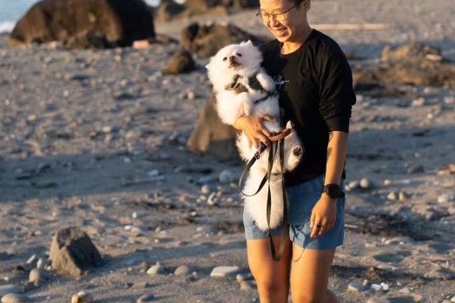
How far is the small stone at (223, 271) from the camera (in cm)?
552.0
